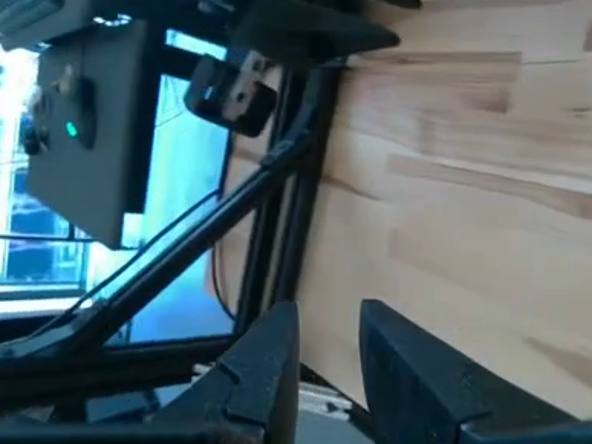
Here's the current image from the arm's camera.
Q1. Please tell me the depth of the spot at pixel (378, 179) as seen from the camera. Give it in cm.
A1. Estimated at 45.4 cm.

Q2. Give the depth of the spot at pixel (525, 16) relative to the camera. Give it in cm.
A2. Looks like 35.9 cm.

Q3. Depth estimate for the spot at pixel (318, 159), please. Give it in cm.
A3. 50.9 cm or so.

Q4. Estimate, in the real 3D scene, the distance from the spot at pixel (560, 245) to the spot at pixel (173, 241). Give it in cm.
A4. ~30.8 cm

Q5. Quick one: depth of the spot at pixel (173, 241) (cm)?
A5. Depth: 44.5 cm.

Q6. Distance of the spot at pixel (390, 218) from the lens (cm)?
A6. It's 44.1 cm away.

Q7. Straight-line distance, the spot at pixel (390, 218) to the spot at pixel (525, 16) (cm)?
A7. approx 18.4 cm

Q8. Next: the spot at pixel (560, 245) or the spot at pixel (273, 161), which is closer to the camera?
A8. Should be the spot at pixel (560, 245).

